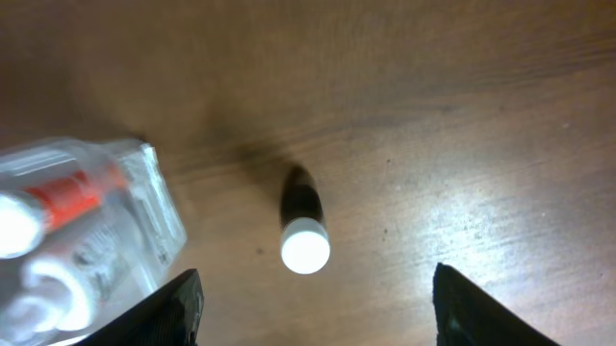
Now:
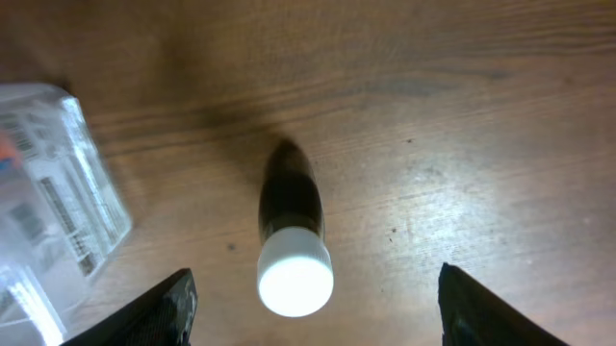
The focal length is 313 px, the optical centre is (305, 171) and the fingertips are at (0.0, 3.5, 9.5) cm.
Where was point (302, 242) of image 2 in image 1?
[308, 225]
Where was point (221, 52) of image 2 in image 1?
[248, 107]
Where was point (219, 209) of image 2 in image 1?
[250, 220]
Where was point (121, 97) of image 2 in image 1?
[180, 143]
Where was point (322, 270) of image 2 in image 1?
[324, 242]
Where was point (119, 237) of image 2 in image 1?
[180, 244]
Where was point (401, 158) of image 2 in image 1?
[384, 174]
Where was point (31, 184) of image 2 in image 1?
[133, 202]
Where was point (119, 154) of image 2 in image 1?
[178, 184]
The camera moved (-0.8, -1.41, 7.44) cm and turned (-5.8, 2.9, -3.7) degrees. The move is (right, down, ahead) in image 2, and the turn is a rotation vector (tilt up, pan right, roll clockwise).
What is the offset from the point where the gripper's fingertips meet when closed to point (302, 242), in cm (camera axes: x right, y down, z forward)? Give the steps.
In image 1: (308, 225)
Lens distortion: small
With the camera's turn undone = (308, 225) rotated by (5.8, -2.9, 3.7) degrees = (290, 192)
Parallax in y = 192 − 242 = -50 px
Pixels from centre = 192 − 171 = 21 px
Depth = (focal length × move down − pixels from centre × move ahead) / parallax = (313 × (-1.41) − 21 × 7.44) / (-50) = (-441.33 − 156.24) / (-50) = -597.57 / (-50) = 12.0 cm
Right of the camera = (x − centre x) × depth / focal length = (302 − 305) × 12.0 / 313 = -0.1 cm
Down from the camera = (y − centre y) × depth / focal length = (242 − 171) × 12.0 / 313 = 2.7 cm
From the fingertips = (right, down, depth) − fingertips = (-0.1, 2.7, 12.0) − (0.0, 3.5, 9.5) = (-0.1, -0.8, 2.5) cm
Between the fingers? no
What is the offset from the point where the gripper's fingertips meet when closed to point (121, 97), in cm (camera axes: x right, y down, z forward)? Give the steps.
In image 1: (180, 143)
Lens distortion: small
With the camera's turn undone = (180, 143) rotated by (5.8, -2.9, 3.7) degrees = (162, 101)
Parallax in x = 162 − 121 = 41 px
Pixels from centre = 162 − 305 = -143 px
Depth = (focal length × move right − pixels from centre × move ahead) / parallax = (313 × (-0.8) − (-143) × 7.44) / 41 = (-250.4 − (-1063.92)) / 41 = 813.52 / 41 = 19.8 cm
Right of the camera = (x − centre x) × depth / focal length = (121 − 305) × 19.8 / 313 = -11.6 cm
Down from the camera = (y − centre y) × depth / focal length = (97 − 171) × 19.8 / 313 = -4.7 cm
From the fingertips = (right, down, depth) − fingertips = (-11.6, -4.7, 19.8) − (0.0, 3.5, 9.5) = (-11.6, -8.2, 10.3) cm
Between the fingers? no
